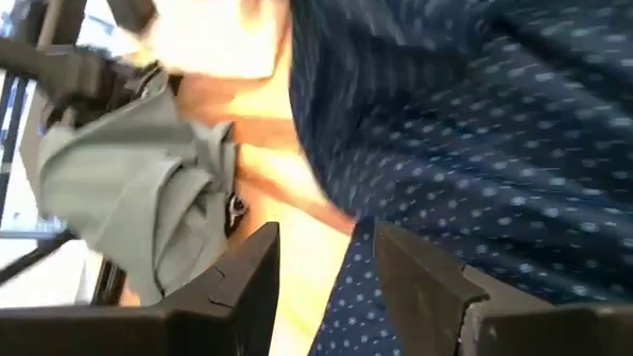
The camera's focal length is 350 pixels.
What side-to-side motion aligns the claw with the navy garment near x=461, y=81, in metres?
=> 0.100 m to the right.
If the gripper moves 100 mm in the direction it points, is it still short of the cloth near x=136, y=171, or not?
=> Yes.
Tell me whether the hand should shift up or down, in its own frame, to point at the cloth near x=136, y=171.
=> Down.
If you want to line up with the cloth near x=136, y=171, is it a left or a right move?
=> Left.
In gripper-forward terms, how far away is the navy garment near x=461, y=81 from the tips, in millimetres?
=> 146 mm.
